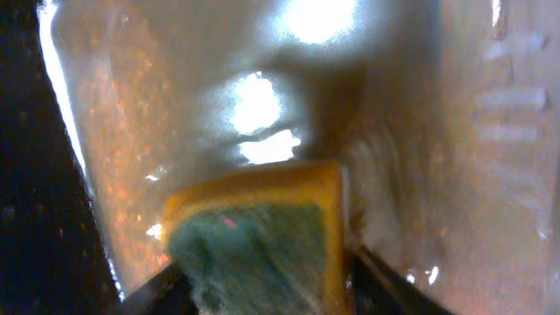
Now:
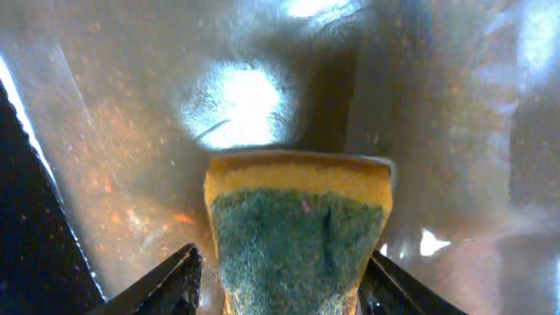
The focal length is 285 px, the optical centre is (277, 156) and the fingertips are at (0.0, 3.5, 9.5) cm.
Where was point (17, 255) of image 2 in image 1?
[51, 273]
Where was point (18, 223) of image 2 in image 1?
[57, 237]
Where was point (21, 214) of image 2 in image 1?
[59, 228]
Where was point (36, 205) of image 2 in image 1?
[75, 222]
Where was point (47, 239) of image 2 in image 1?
[81, 255]
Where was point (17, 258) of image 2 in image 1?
[49, 276]
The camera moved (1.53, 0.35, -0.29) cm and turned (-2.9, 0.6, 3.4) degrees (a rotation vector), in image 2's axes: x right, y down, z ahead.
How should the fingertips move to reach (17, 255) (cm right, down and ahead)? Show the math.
Same point in image 1: (51, 273)
Lens distortion: small
With the camera's turn undone = (51, 273) rotated by (2.9, -0.6, -3.4) degrees = (58, 270)
Parallax in x = 58 - 17 = 41 px
Pixels from centre = 58 - 277 = -219 px
Depth = (focal length × move right - pixels from centre × move ahead) / parallax = (285 × 1.53 - (-219) × (-0.29)) / 41 = (436.05 - 63.51) / 41 = 372.54 / 41 = 9.1 cm
Right of the camera = (x - centre x) × depth / focal length = (17 - 277) × 9.1 / 285 = -8.3 cm
Down from the camera = (y - centre y) × depth / focal length = (255 - 156) × 9.1 / 285 = 3.2 cm
Offset = (right, down, depth) - fingertips = (-8.3, 3.2, 9.1) - (0.0, 3.5, 9.5) = (-8.3, -0.3, -0.4) cm
Would closing now pinch that exact spot? no
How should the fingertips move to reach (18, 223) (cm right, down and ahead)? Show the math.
Same point in image 1: (57, 237)
Lens distortion: small
With the camera's turn undone = (57, 237) rotated by (2.9, -0.6, -3.4) degrees = (60, 235)
Parallax in x = 60 - 18 = 42 px
Pixels from centre = 60 - 277 = -217 px
Depth = (focal length × move right - pixels from centre × move ahead) / parallax = (285 × 1.53 - (-217) × (-0.29)) / 42 = (436.05 - 62.93) / 42 = 373.12 / 42 = 8.9 cm
Right of the camera = (x - centre x) × depth / focal length = (18 - 277) × 8.9 / 285 = -8.1 cm
Down from the camera = (y - centre y) × depth / focal length = (223 - 156) × 8.9 / 285 = 2.1 cm
Offset = (right, down, depth) - fingertips = (-8.1, 2.1, 8.9) - (0.0, 3.5, 9.5) = (-8.1, -1.4, -0.6) cm
Would closing now pinch that exact spot? no
